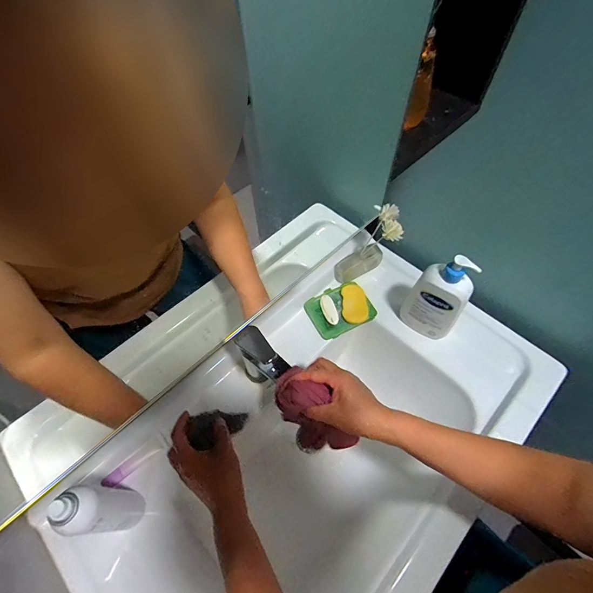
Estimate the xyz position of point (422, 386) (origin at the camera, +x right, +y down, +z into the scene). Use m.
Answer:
(0.260, 0.188, 0.702)

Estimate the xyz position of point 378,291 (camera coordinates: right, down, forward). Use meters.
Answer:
(0.180, -0.011, 0.745)

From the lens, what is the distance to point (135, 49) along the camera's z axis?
21.97 inches

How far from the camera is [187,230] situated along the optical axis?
0.69 meters

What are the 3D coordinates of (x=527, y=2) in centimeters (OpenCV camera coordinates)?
(23.3, -29.6, 34.1)

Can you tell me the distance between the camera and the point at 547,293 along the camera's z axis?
0.58m

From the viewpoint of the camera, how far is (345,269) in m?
0.73

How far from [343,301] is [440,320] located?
0.20 meters

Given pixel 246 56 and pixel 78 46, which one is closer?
pixel 78 46

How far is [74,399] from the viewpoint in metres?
0.47

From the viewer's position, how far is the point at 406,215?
0.70 m

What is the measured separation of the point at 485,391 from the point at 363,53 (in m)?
0.63

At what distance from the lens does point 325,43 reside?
2.018 feet

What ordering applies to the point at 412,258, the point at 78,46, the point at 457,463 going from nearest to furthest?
1. the point at 457,463
2. the point at 78,46
3. the point at 412,258

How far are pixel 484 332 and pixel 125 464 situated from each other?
2.277 feet

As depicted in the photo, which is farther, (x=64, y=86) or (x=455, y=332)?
(x=455, y=332)

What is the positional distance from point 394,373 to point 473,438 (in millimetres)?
312

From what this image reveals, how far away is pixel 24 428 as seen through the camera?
56.9 centimetres

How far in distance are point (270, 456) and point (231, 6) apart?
93.9cm

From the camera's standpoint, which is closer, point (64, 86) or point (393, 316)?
point (64, 86)

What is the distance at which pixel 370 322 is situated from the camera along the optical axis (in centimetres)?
71.5

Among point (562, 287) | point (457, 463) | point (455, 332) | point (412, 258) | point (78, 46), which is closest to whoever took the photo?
point (457, 463)

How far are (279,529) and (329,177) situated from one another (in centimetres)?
75.7
